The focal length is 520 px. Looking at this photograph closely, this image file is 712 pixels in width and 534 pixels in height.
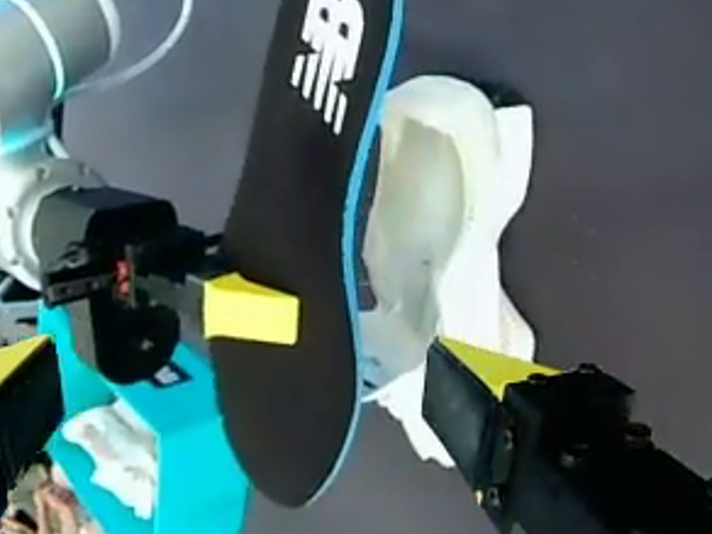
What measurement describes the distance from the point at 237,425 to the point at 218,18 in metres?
0.495

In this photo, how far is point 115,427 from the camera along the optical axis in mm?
697

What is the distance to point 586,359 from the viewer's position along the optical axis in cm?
35.9

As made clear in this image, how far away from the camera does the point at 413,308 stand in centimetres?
34.0

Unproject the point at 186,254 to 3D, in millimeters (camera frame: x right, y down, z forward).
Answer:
(-90, -5, 267)

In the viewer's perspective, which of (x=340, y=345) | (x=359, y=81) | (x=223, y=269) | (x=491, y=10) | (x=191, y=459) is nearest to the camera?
(x=359, y=81)

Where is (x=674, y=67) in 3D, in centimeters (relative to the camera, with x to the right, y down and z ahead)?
(22.6, -11.7, 28.7)

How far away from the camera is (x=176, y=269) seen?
0.240m

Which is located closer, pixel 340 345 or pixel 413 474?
pixel 340 345

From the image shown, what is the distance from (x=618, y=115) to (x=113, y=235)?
334 mm

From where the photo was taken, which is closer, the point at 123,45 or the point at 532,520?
the point at 532,520

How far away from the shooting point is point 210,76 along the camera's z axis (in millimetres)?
573

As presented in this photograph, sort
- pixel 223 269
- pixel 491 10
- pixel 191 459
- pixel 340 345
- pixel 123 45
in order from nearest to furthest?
pixel 340 345
pixel 223 269
pixel 491 10
pixel 191 459
pixel 123 45

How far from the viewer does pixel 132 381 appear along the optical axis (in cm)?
29.4

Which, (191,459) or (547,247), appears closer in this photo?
(547,247)

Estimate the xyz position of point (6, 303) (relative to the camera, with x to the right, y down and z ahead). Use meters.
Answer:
(-1.717, 0.270, 2.170)

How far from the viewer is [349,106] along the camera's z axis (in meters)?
0.187

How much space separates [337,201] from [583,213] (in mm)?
230

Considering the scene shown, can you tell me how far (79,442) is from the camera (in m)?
0.702

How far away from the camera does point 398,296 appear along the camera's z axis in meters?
0.344

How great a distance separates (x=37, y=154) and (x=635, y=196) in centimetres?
43.0

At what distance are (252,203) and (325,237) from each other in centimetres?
4.2

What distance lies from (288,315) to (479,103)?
0.196 metres
